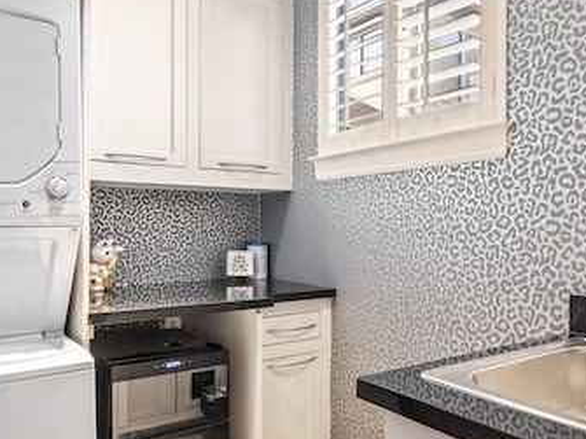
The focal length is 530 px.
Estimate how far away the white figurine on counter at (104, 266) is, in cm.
221.3
